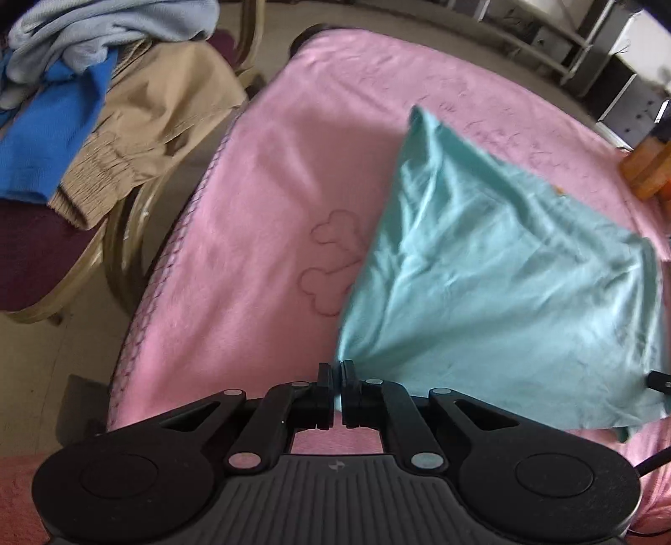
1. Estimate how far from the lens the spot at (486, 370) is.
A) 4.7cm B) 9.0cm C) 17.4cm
C)
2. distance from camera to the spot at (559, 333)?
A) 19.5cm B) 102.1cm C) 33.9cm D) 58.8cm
A)
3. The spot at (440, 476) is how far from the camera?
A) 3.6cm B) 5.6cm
B)
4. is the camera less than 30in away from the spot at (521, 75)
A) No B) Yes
A)
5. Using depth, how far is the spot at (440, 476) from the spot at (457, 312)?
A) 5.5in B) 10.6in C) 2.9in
A)
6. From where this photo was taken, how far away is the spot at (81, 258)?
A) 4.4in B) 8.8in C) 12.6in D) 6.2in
D)
